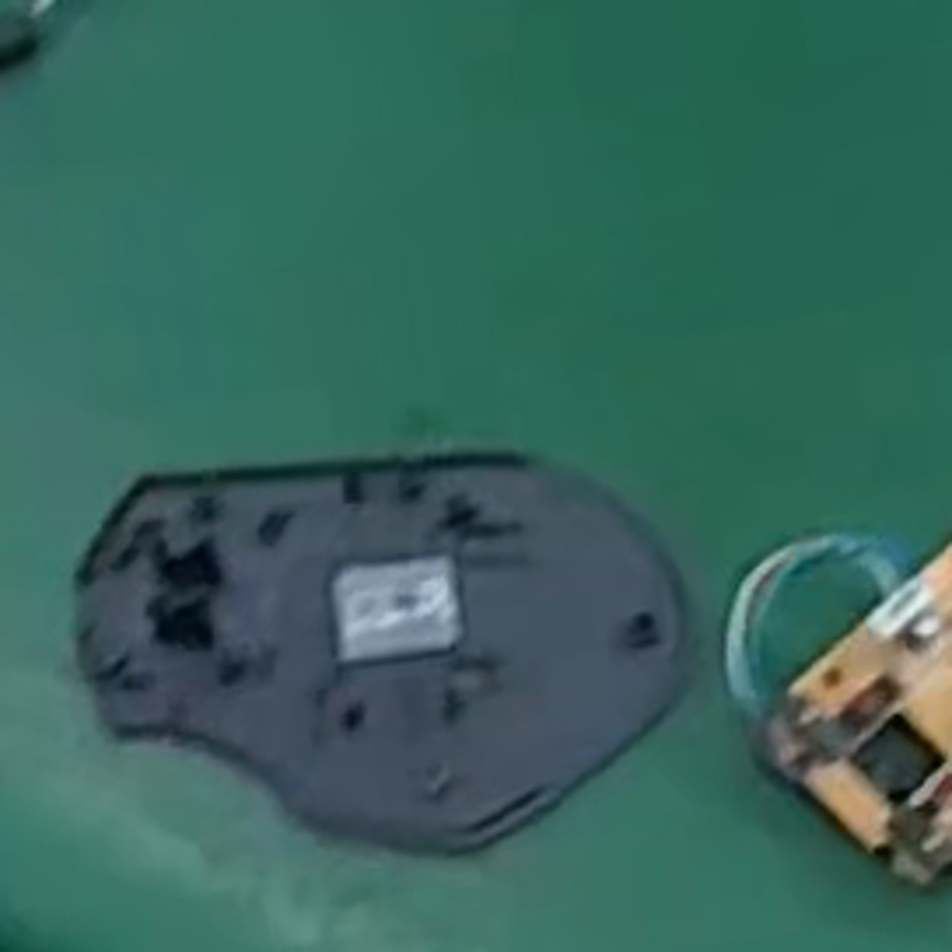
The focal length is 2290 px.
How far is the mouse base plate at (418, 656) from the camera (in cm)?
43.0
